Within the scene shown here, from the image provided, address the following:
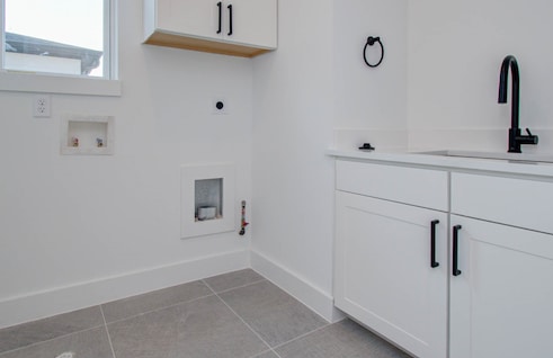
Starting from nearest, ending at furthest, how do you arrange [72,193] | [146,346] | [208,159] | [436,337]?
[436,337], [146,346], [72,193], [208,159]

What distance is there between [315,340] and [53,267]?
1.46 meters

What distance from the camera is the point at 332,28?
189cm

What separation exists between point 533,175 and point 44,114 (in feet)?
7.06

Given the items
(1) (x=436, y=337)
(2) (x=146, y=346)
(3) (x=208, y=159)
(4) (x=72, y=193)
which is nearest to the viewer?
(1) (x=436, y=337)

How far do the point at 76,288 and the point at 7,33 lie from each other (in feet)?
4.55

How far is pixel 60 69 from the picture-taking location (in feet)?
6.69

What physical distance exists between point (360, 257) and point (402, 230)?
0.93 feet

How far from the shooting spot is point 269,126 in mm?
2431

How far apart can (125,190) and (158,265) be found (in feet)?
1.69

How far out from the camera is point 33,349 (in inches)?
64.7

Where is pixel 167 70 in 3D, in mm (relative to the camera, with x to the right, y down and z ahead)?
(-667, -660, 2283)

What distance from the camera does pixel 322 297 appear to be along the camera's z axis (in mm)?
1986

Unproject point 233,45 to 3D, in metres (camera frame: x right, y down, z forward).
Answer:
(-0.26, -0.79, 2.25)

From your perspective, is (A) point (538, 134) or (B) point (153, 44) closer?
(A) point (538, 134)

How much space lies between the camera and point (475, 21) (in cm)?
189

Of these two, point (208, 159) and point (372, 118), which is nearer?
point (372, 118)

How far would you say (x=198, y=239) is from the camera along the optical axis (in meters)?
2.47

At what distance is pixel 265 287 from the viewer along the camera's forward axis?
2.34 meters

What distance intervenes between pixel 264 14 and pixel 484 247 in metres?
1.74

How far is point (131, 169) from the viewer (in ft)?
7.20

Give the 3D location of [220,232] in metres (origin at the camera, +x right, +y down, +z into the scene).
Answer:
(-0.39, 0.37, 2.55)
